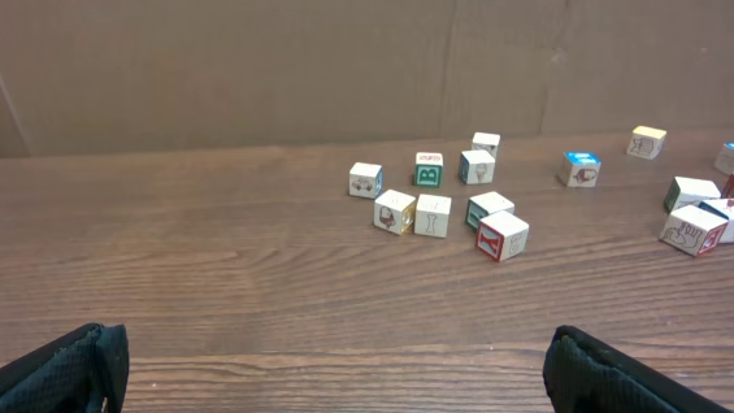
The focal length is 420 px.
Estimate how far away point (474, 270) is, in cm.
36.1
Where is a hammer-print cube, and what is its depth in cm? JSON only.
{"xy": [429, 160], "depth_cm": 48.0}
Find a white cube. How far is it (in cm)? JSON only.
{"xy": [394, 207], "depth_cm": 40.3}
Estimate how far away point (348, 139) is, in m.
0.61
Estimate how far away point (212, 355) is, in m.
0.30
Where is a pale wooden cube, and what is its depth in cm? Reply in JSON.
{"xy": [695, 226], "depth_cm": 35.3}
